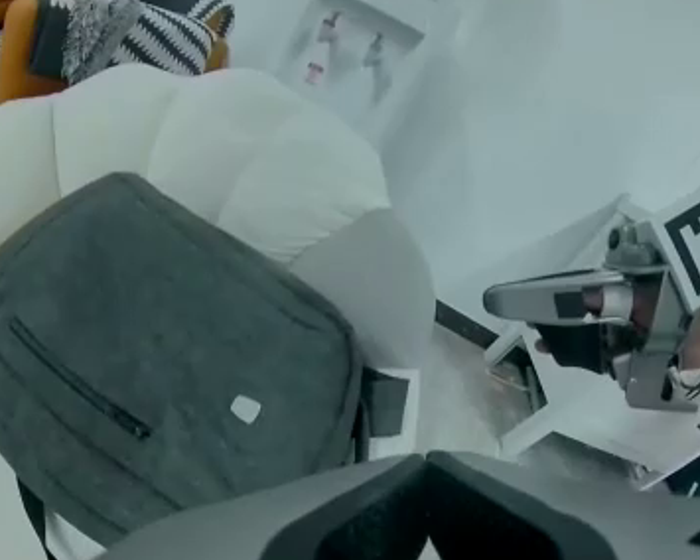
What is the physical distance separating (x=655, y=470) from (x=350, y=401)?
4.642ft

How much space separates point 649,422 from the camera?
0.541 m

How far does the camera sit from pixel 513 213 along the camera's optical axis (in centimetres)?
82.9

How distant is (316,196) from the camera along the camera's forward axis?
0.475 meters

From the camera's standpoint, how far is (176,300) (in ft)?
0.853

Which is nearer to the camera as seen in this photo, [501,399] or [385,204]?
[385,204]

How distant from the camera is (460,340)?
3.486 ft

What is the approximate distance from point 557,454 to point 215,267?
3.808 feet

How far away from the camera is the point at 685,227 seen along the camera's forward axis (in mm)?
98

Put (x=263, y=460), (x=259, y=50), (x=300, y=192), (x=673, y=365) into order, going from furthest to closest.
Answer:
(x=259, y=50) > (x=300, y=192) > (x=263, y=460) > (x=673, y=365)

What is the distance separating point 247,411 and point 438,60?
3.015ft

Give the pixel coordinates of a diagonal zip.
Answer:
(81, 377)

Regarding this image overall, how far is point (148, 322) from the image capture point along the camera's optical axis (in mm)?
246

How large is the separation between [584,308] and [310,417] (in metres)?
0.239

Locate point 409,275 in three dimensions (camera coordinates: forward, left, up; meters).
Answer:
(0.420, -0.084, 0.008)

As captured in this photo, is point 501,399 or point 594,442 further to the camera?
point 501,399

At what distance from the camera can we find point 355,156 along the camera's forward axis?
48.9 centimetres

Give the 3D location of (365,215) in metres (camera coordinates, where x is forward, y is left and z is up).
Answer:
(0.470, -0.023, 0.102)
